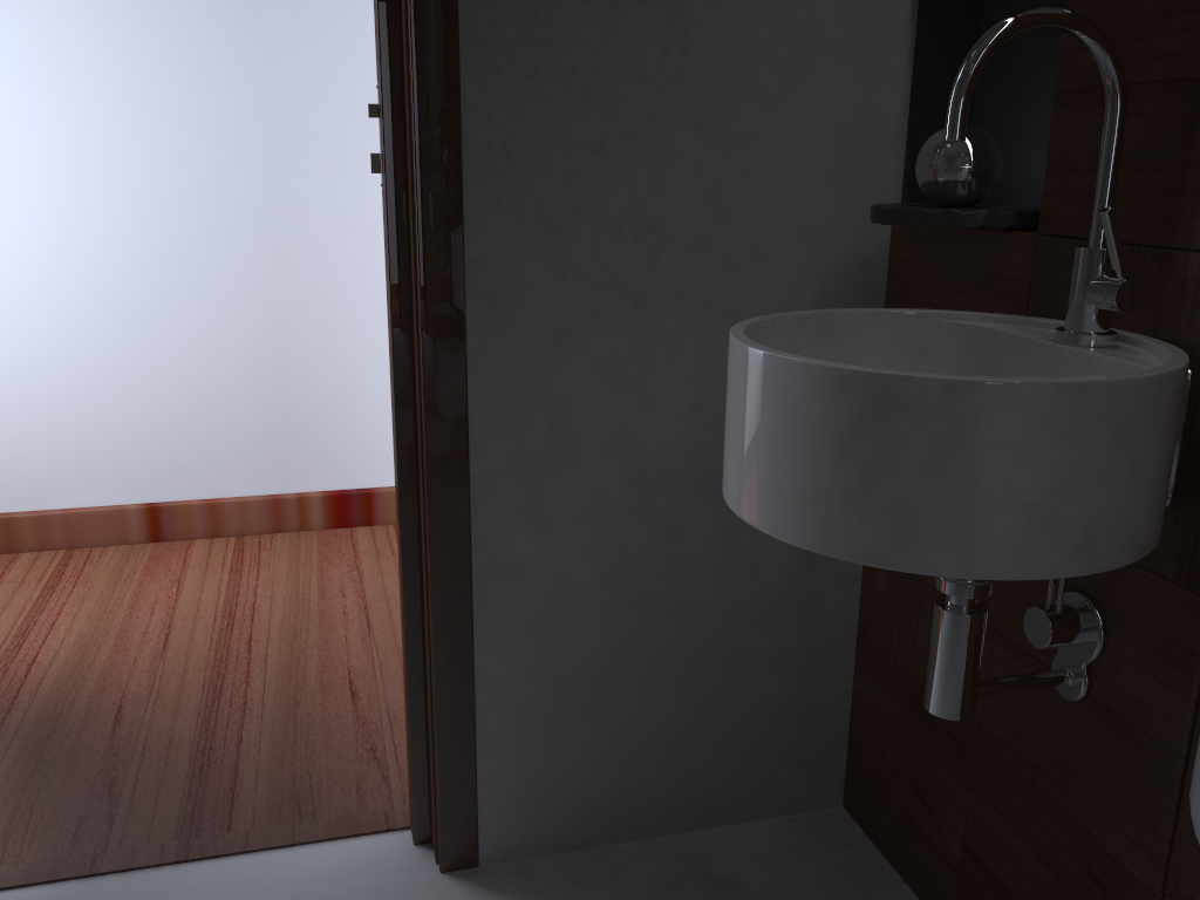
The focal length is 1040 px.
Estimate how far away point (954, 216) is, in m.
1.30
